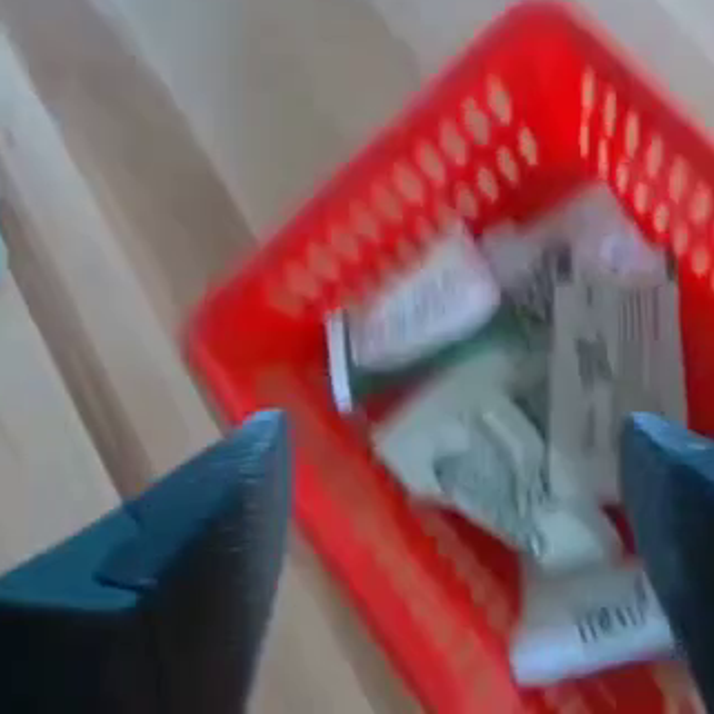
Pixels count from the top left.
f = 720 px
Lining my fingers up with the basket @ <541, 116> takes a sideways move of 2.7cm right.
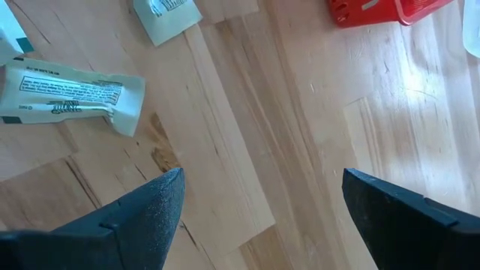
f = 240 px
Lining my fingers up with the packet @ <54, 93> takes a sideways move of 10.4cm left.
